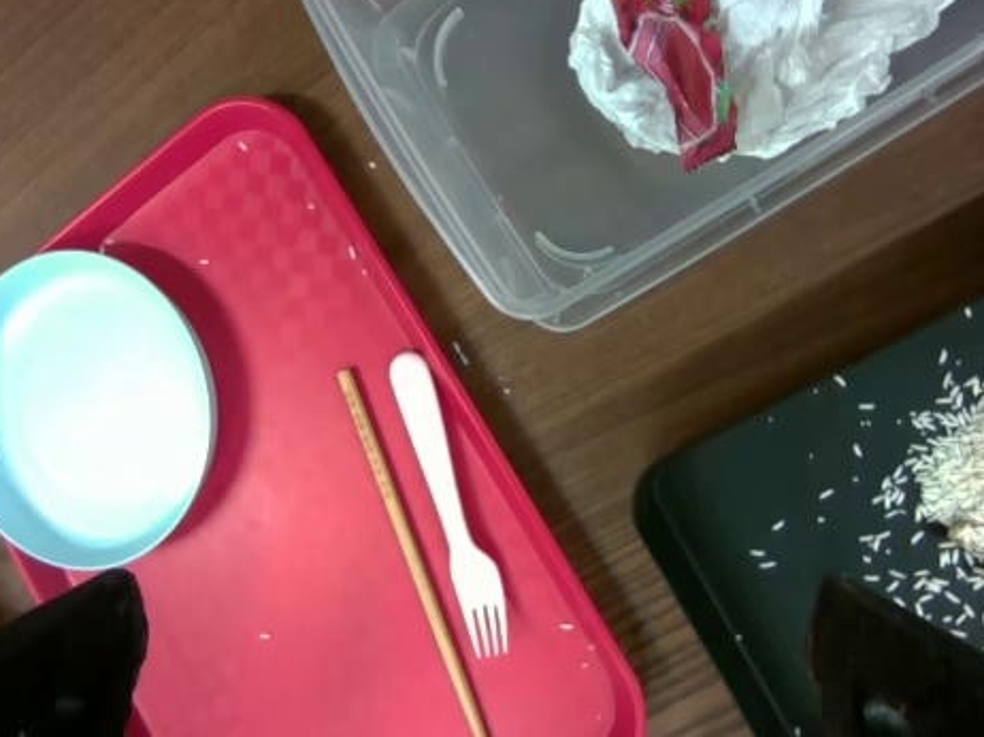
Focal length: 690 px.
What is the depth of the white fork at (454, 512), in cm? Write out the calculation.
Real size ≈ 16.3 cm
Opposite edges: (404, 353), (499, 651)
Size in the image = √((499 − 404)² + (651 − 353)²) = 313 px
Depth = focal length × real size ÷ size in the image = 690 × 16.3 ÷ 313 = 35.9 cm
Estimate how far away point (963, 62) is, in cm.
29.8
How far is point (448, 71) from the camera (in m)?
0.357
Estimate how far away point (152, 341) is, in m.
0.401
